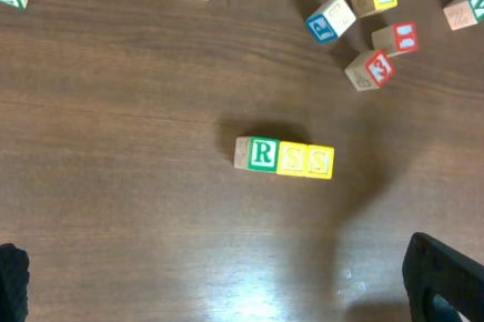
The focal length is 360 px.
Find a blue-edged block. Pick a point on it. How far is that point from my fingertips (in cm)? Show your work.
Where the fingertips would meet: pixel (200, 263), depth ≈ 9.5 cm
Blue-edged block: pixel (319, 27), depth ≈ 36.5 cm
Ahead = object depth − fingertip depth = 36.5 − 9.5 = 27.0 cm
Right of the fingertips ≈ 11.7 cm
Down from the fingertips ≈ -14.4 cm
Straight-line distance = √(ahead² + right² + down²) = √(27.0² + 11.7² + (-14.4)²) = 32.8 cm
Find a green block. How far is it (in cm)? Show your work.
Position in the image: (264, 146)
Opposite edges: (262, 171), (265, 137)
Apparent span = √((265 − 262)² + (171 − 137)²) = 34 px
True span ≈ 3.1 cm
Depth = focal length × true span / apparent span = 360 × 3.1 / 34 = 32.8 cm
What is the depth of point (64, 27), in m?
0.302
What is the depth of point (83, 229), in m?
0.305
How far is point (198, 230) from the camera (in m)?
0.338
